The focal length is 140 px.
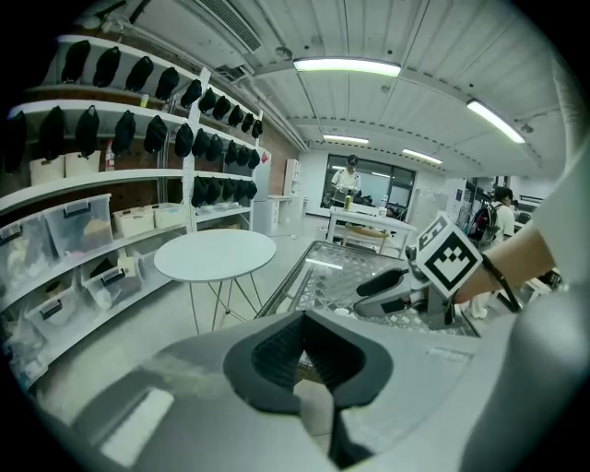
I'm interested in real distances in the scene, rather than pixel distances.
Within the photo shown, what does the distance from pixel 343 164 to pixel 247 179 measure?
407.6 centimetres

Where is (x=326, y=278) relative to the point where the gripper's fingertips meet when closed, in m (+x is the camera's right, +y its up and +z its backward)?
(0.086, -0.072, -0.359)

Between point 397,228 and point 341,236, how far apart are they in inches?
19.69

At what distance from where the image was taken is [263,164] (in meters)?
1.96

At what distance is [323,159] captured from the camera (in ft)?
14.82

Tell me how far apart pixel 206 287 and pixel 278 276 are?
0.76 metres

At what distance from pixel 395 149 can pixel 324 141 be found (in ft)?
7.82

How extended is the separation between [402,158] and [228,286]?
19.895 ft

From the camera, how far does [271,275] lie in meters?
1.52

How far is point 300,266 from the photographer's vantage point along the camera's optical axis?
51.2 centimetres

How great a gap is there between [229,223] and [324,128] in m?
3.67

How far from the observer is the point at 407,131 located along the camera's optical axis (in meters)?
2.27

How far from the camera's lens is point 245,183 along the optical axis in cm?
162.0

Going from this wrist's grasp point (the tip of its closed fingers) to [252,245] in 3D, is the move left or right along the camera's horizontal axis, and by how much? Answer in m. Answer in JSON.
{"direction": "left", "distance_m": 0.215}

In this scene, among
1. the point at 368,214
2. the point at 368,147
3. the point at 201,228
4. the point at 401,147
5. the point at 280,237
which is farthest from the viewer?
the point at 368,147

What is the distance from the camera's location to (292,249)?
2.24 metres

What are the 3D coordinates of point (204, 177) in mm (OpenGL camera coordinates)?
(-886, 608, -1076)

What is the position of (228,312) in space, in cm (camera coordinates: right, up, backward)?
(-54.9, -54.1, -93.6)

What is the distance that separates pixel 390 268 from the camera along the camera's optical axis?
232mm

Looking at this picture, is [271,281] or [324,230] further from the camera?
[324,230]

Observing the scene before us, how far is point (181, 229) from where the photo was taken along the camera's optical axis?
40.73 inches

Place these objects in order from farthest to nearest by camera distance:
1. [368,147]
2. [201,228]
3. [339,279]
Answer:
[368,147] → [201,228] → [339,279]

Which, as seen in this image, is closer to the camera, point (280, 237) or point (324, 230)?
point (280, 237)

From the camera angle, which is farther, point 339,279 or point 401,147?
point 401,147

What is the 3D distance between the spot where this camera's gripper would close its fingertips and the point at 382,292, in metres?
0.14

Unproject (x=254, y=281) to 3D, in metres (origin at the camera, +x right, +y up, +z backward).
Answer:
(-0.458, -0.400, -1.363)

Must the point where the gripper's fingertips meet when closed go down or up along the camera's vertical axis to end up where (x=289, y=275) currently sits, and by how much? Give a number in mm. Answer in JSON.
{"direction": "down", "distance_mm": 53}
